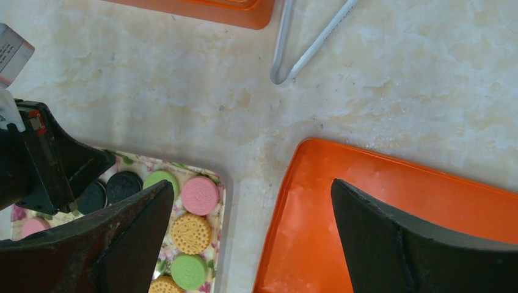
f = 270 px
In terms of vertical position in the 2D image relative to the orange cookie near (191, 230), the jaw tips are further up.
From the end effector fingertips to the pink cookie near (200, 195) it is 16.6 centimeters.
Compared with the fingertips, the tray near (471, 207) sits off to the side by 20.8 centimeters to the right.
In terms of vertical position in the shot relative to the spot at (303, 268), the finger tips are further up.
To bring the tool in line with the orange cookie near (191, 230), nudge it left.
